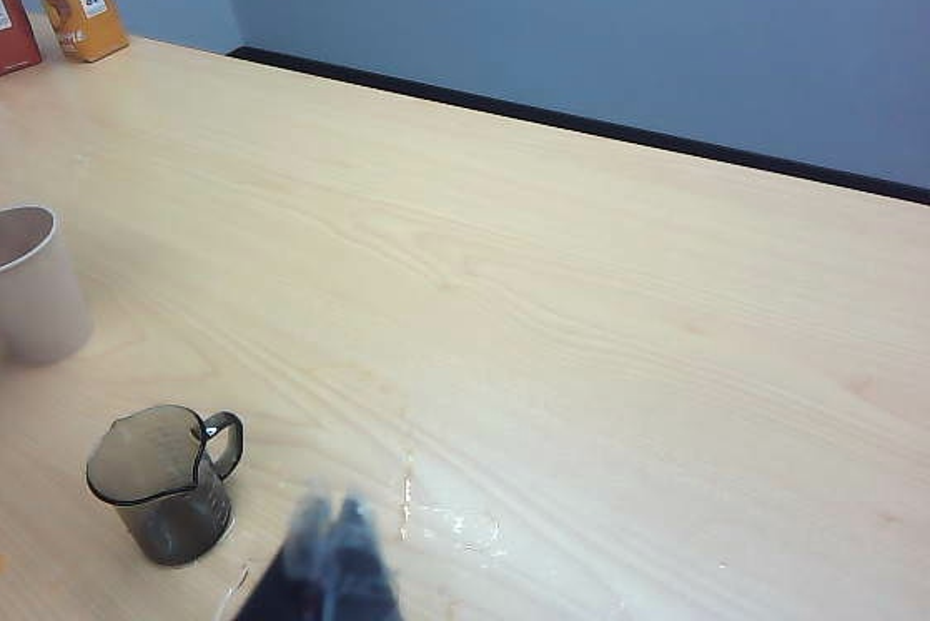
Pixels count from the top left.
The beige paper cup at (22, 283) lies ahead of the gripper tips, along the gripper axis, by 13 inches.
The left/right displacement of the beige paper cup at (22, 283) relative to the tool tip is 9 inches left.
